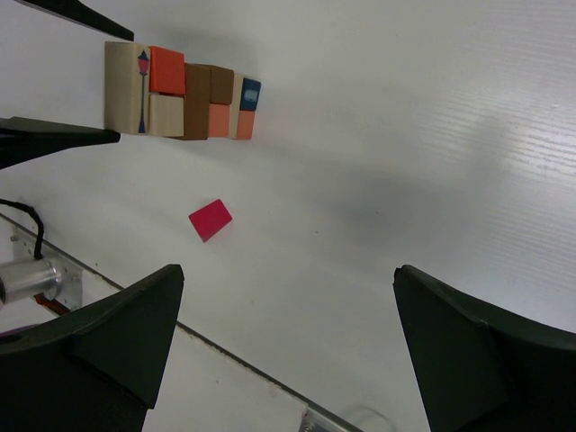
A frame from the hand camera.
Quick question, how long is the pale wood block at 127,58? 5.8 centimetres
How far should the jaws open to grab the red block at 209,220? 4.0 centimetres
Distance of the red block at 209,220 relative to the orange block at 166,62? 18.9 centimetres
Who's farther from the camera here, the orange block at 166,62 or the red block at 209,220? the red block
